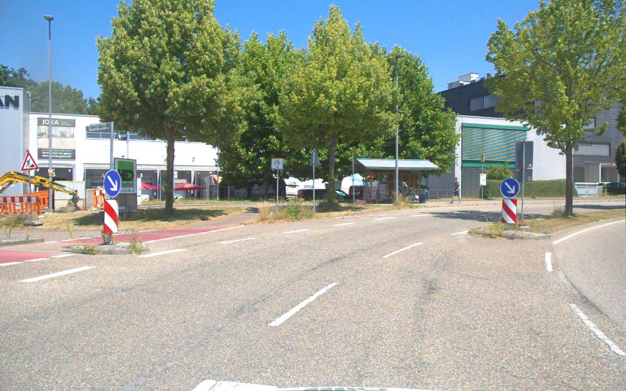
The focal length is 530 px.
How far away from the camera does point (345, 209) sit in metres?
26.6

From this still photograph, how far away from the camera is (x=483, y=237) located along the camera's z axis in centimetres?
1604

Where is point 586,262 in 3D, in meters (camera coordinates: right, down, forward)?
(5.90, 1.47, 11.57)

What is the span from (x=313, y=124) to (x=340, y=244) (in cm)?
1173

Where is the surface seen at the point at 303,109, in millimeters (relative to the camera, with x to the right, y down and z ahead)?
(-661, -3531, 23702)

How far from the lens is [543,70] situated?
70.6 ft

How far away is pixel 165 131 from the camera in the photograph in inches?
888

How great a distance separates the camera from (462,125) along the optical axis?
1825 inches

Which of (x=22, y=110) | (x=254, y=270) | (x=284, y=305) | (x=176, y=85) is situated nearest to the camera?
(x=284, y=305)

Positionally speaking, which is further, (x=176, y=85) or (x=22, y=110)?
(x=22, y=110)

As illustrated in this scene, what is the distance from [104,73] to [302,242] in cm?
1060

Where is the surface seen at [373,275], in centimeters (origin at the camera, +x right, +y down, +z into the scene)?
(98, 142, 938)

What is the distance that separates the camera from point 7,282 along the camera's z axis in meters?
7.97

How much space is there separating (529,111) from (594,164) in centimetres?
6065

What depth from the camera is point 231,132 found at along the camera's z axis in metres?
23.4

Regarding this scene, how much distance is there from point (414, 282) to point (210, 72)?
14.9m

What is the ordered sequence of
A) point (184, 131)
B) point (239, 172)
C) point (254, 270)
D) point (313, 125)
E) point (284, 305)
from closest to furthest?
1. point (284, 305)
2. point (254, 270)
3. point (184, 131)
4. point (313, 125)
5. point (239, 172)

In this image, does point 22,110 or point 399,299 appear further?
point 22,110

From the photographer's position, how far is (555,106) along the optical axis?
2092cm

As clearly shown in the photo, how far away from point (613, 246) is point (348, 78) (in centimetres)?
1270

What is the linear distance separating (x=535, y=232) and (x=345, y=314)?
1160 cm

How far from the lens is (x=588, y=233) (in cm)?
1831

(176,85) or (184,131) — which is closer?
(176,85)
